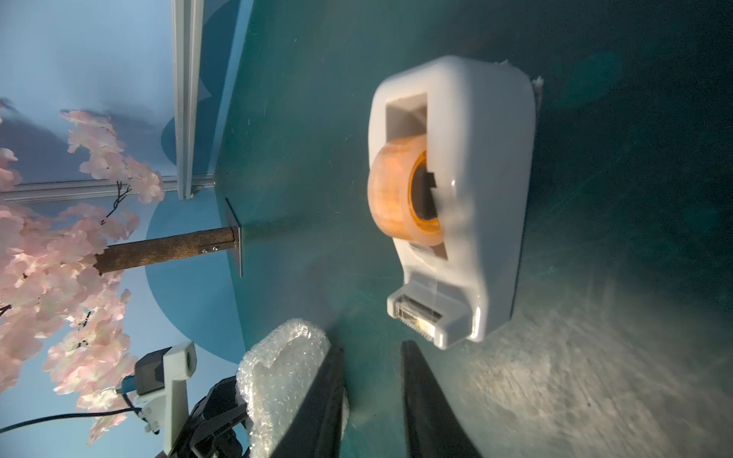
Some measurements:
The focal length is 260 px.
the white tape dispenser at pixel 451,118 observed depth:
87 mm
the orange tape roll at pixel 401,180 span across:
26 mm
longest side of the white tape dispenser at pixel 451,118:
105 mm
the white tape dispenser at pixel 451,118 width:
70 mm
